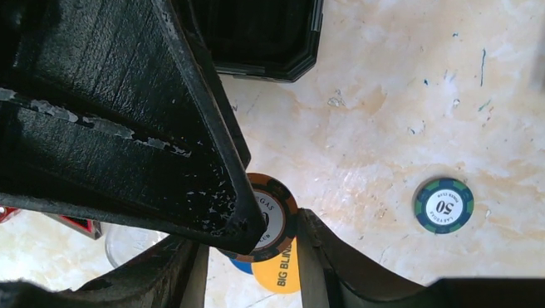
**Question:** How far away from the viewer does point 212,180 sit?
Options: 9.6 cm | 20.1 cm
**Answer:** 9.6 cm

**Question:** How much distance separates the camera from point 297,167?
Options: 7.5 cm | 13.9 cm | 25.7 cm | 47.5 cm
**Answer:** 25.7 cm

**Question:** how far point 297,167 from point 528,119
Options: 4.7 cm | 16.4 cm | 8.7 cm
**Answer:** 16.4 cm

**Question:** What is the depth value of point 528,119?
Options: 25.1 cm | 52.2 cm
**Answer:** 25.1 cm

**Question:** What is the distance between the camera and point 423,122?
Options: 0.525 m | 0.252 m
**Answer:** 0.252 m

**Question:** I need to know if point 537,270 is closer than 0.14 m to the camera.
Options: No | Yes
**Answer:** No

